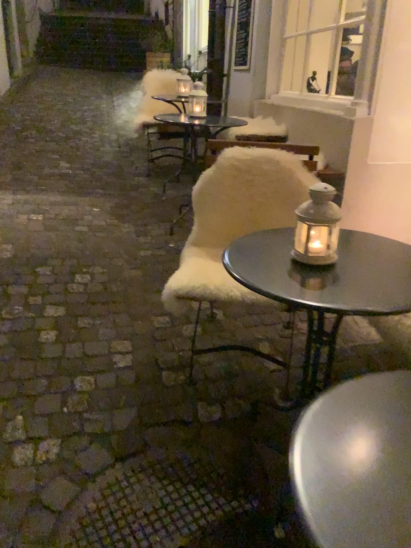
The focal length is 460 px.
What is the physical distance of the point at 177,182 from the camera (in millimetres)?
4094

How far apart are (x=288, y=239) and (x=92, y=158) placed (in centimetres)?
373

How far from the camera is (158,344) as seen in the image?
82.4 inches

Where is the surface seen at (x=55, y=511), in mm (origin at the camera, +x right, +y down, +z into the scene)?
(-448, 733, 1373)

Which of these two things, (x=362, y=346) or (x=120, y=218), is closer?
(x=362, y=346)

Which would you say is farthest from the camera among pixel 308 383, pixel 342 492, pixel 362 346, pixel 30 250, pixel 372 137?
pixel 30 250

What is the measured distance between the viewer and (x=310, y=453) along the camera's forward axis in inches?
26.7

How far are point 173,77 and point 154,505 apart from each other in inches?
141

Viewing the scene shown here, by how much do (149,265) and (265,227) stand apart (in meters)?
1.06

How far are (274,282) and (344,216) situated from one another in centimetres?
179

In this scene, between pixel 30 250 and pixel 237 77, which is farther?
pixel 237 77

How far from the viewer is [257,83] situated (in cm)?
422

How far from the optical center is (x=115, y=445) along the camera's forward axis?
1.60 meters

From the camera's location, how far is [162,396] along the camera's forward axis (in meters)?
1.82

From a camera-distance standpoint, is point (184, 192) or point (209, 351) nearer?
point (209, 351)

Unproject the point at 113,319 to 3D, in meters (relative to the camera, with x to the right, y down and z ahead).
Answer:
(-0.45, 0.25, 2.24)

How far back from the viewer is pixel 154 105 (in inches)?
171

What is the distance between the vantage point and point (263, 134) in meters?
2.95

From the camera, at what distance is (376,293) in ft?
3.45

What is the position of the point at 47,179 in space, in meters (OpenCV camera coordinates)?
(-1.36, -0.76, 3.95)

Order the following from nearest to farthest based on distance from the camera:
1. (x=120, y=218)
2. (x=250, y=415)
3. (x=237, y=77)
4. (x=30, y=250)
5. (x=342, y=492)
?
(x=342, y=492) < (x=250, y=415) < (x=30, y=250) < (x=120, y=218) < (x=237, y=77)

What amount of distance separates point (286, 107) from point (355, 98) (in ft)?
3.04

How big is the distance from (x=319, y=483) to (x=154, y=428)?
114 cm
